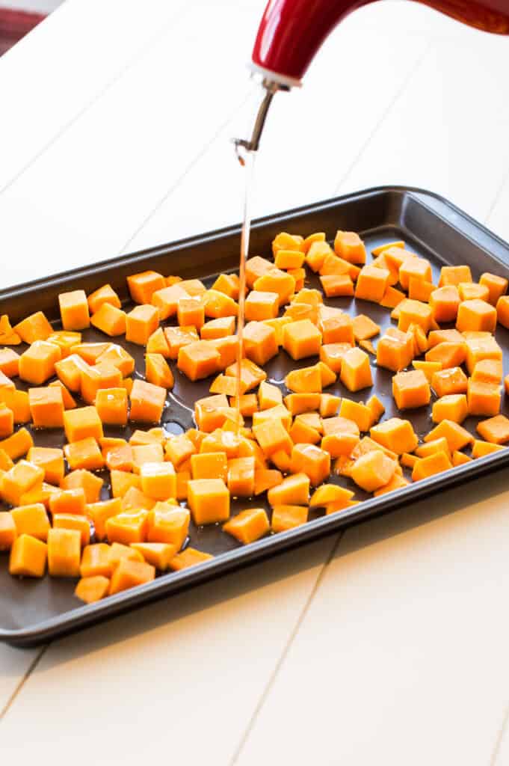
Figure out whether the pouring oil at pixel <242, 272> or the metal pour spout at pixel <258, 120> is nearer the camera.
[a] the pouring oil
[b] the metal pour spout

b

Tell me how wide the orange squash cube at pixel <451, 435> is.
[a] 2 cm
[b] 4 cm

a

If I'm looking through this camera, how far away is the orange squash cube at pixel <451, 435>?
[a] 38 cm
[b] 95 cm
[c] 24 cm
[d] 61 cm

b

The pouring oil at pixel <242, 272> and the metal pour spout at pixel <258, 120>: distance?
[a] 5 cm
[b] 10 cm
[c] 17 cm

c

